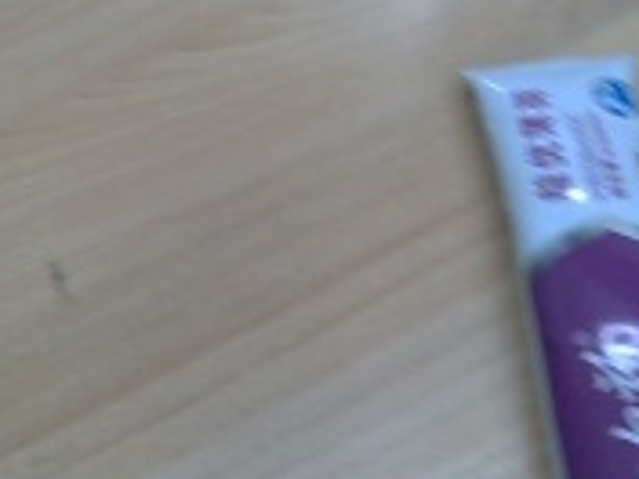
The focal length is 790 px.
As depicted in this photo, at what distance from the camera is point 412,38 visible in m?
0.249

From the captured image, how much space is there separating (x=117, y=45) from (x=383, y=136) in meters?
0.098

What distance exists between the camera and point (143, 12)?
27.0 centimetres

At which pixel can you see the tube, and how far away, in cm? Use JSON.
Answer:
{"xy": [611, 375], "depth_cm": 16.1}

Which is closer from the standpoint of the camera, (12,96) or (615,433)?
(615,433)

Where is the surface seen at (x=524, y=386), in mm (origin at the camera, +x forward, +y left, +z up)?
(183, -46, -34)

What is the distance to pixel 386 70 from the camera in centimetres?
24.3

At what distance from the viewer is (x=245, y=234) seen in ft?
0.705

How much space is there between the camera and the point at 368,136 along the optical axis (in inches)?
9.03

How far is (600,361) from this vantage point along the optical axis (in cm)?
16.3

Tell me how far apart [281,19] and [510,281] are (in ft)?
0.387

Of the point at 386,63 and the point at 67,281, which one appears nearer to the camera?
the point at 67,281

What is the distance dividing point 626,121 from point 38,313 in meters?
0.161

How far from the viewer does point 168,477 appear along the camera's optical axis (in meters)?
0.179

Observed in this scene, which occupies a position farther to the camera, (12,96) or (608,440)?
(12,96)

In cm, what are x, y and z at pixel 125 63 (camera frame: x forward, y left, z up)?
(25.7, 6.4, 5.8)

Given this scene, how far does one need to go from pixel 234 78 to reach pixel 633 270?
0.131m

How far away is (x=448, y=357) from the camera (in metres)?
0.189
